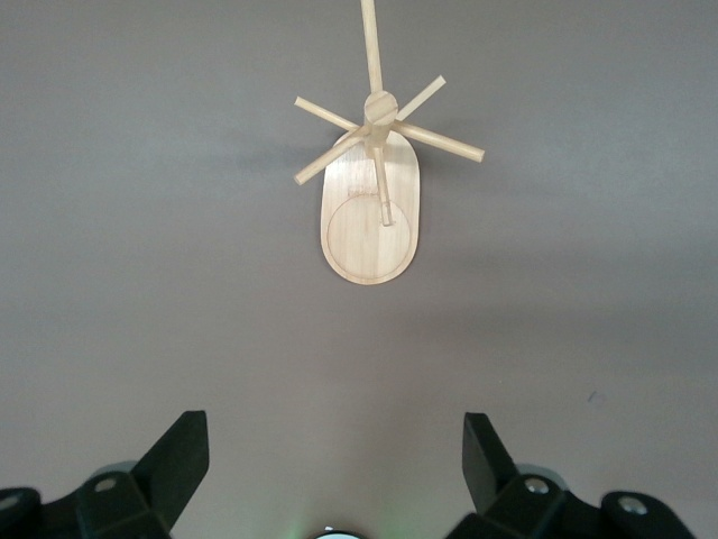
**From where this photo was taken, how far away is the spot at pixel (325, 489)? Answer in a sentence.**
As far as I can tell, the spot at pixel (325, 489) is 0.699 meters from the camera.

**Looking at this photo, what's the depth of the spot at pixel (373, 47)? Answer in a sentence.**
The camera is separated from the spot at pixel (373, 47) by 0.349 meters.

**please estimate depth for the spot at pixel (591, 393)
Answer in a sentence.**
From the lens, the spot at pixel (591, 393) is about 0.669 meters away.

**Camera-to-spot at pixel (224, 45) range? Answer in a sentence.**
The spot at pixel (224, 45) sits 0.583 meters from the camera.

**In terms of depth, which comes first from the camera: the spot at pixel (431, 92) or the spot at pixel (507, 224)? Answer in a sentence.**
Weighing the spot at pixel (431, 92) against the spot at pixel (507, 224) for camera distance, the nearer is the spot at pixel (431, 92).

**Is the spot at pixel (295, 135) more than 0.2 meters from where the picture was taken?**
yes

